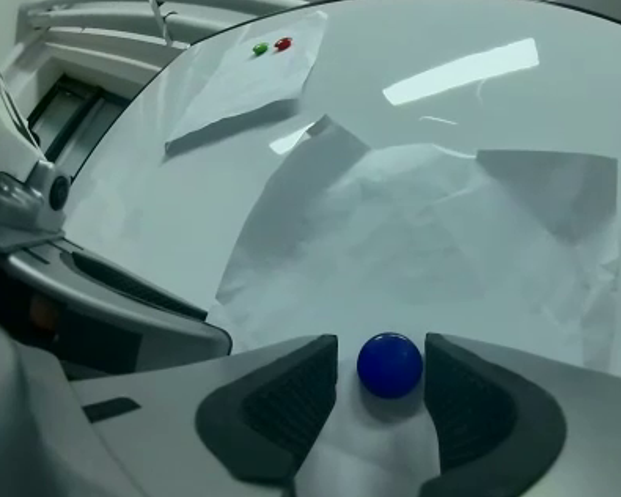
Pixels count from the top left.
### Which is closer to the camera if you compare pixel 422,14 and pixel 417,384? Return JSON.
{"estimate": "pixel 417,384"}

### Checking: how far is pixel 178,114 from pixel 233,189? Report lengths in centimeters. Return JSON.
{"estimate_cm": 25.7}

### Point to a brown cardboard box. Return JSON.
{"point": null}

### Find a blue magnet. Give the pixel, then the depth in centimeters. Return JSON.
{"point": [390, 364], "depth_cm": 10.2}

